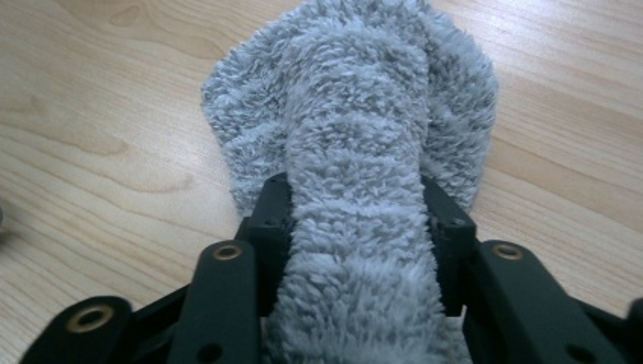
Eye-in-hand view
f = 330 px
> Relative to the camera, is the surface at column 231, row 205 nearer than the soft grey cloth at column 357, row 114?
no
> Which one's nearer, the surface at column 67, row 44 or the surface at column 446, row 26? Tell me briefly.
Closer: the surface at column 446, row 26
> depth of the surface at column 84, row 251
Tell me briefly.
Estimated at 12.0 cm.
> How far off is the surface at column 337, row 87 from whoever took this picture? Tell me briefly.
Around 7.9 cm.
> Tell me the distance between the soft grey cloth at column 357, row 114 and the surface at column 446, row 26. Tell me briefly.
approx 3.3 cm
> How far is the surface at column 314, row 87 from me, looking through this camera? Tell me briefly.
Looks like 8.1 cm.
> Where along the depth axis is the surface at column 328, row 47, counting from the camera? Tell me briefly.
8.0 cm, roughly.
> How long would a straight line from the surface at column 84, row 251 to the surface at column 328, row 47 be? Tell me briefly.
Approximately 11.4 cm.
